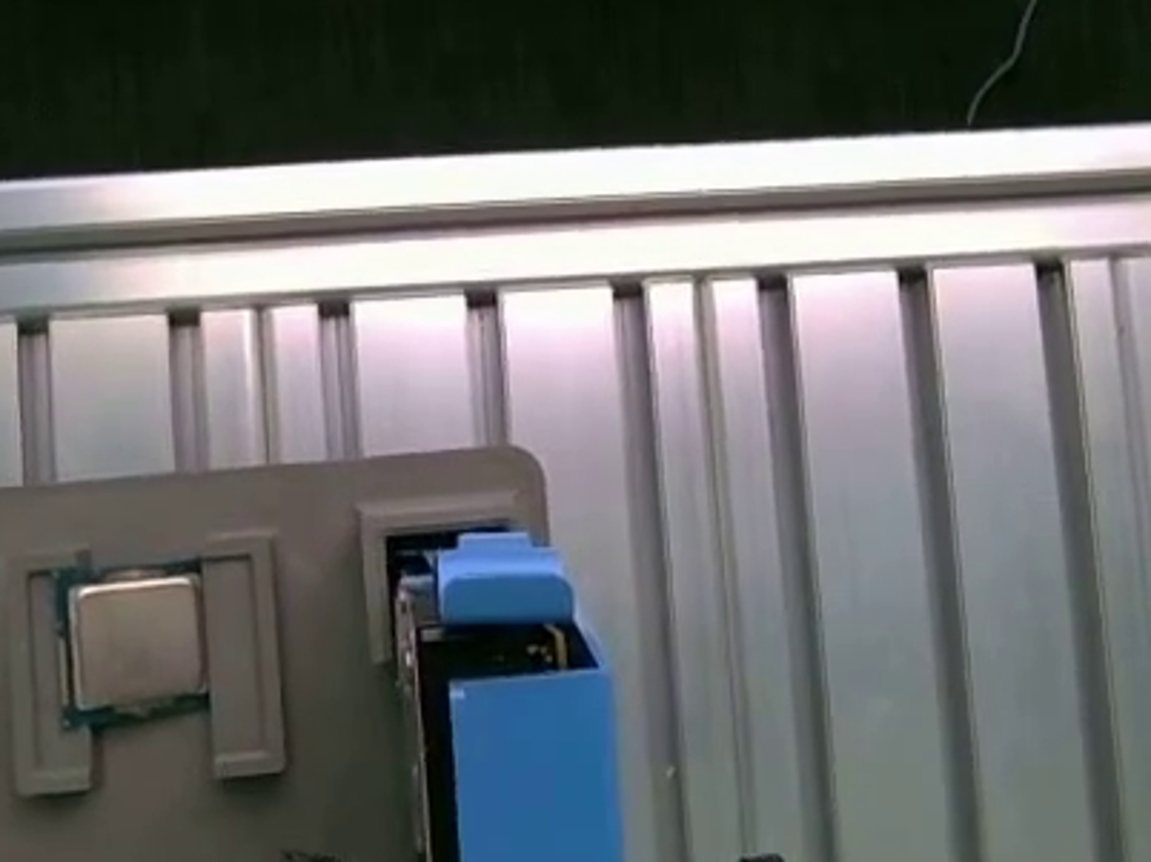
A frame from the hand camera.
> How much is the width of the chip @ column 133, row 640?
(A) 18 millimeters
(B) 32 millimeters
(B) 32 millimeters
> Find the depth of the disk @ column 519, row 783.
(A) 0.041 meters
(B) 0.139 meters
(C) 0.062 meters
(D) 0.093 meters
(B) 0.139 meters
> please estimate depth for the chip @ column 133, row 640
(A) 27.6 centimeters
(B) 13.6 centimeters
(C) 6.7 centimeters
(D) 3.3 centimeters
(A) 27.6 centimeters
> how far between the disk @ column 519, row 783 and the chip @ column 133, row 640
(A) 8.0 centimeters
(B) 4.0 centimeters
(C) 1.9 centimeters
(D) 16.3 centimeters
(D) 16.3 centimeters
